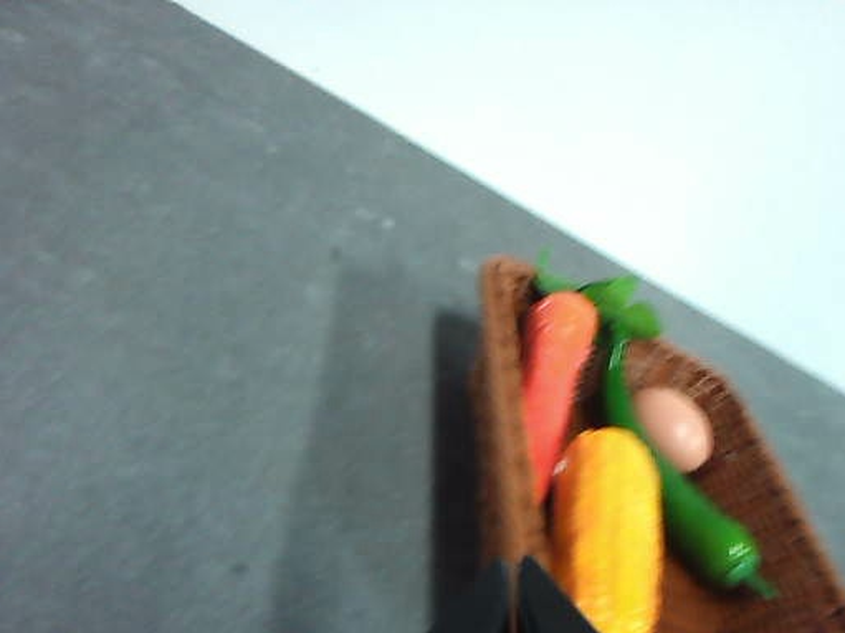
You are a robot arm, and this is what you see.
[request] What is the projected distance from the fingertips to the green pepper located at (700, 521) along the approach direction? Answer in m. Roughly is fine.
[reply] Around 0.24 m to go.
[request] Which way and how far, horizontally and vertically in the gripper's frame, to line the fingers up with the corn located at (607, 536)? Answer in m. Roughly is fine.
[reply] The alignment correction needed for the corn located at (607, 536) in the gripper frame is 0.04 m to the right and 0.09 m down.
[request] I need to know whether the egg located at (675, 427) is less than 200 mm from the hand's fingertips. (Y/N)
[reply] N
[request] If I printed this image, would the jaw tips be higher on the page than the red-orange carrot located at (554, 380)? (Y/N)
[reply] N.
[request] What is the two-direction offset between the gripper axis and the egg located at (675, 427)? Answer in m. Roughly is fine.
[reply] The sideways and vertical offset from the gripper's axis to the egg located at (675, 427) is 0.10 m to the right and 0.10 m down.
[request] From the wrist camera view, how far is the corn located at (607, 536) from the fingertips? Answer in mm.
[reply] About 183 mm.
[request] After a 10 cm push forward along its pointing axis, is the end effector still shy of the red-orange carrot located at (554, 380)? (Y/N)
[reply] Y
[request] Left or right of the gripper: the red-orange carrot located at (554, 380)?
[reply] Right for the red-orange carrot located at (554, 380).
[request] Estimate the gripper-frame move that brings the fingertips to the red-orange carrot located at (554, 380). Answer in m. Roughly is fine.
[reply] You'd move 0.02 m to the right, 0.06 m down and 0.26 m forward.
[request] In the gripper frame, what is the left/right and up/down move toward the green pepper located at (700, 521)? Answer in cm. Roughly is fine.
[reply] Aligning the claw with the green pepper located at (700, 521) in the gripper's frame takes 10 cm to the right and 12 cm down.
